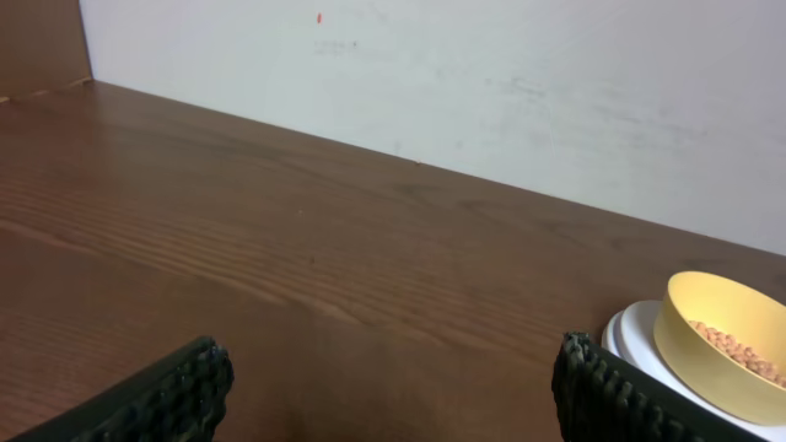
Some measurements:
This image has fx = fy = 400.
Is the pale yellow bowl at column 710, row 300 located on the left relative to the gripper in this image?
no

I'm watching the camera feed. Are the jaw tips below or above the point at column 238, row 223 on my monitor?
below

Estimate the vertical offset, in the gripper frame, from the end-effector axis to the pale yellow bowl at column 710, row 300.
down by 13.5 centimeters

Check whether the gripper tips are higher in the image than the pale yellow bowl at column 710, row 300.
no

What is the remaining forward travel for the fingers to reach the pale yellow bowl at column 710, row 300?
approx. 20.1 centimeters

